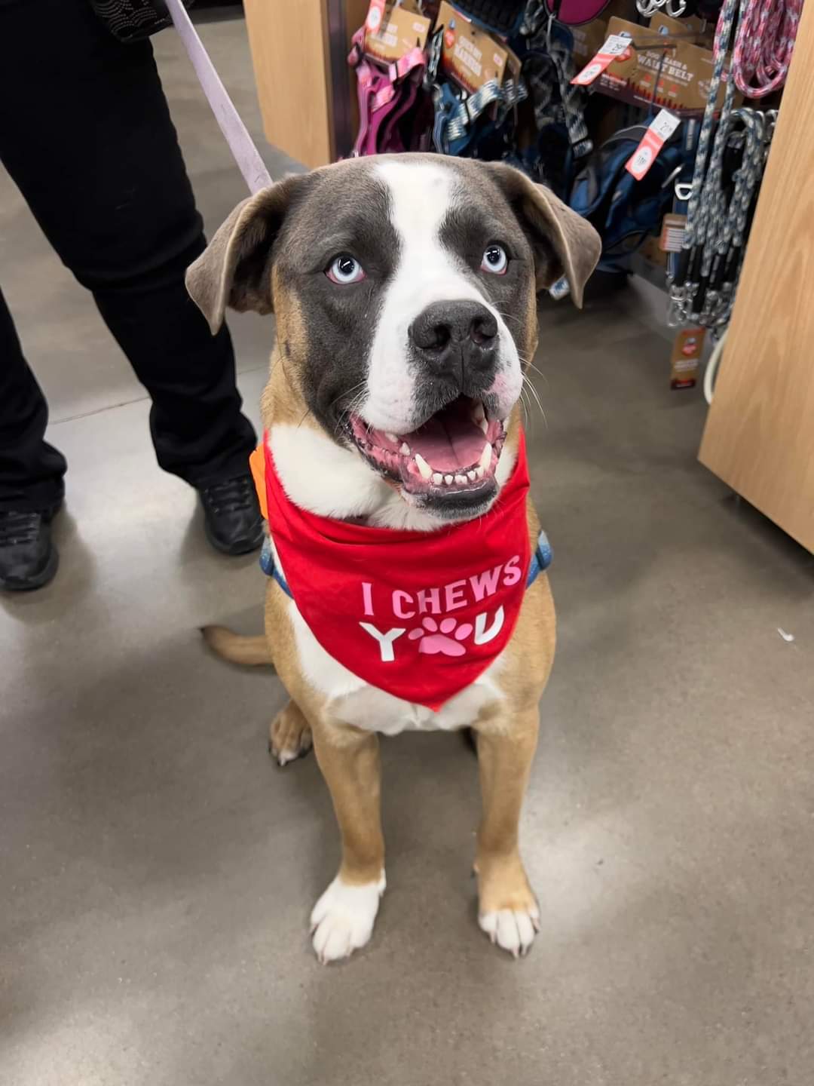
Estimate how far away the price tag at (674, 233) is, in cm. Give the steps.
Endpoints: (675, 213), (670, 253)
Real size ≈ 10.8 cm
Apparent size = √((675 − 670)² + (253 − 213)²) = 40 px
Focal length ≈ 810 px
Depth = focal length × real size ÷ apparent size = 810 × 10.8 ÷ 40 = 218.7 cm
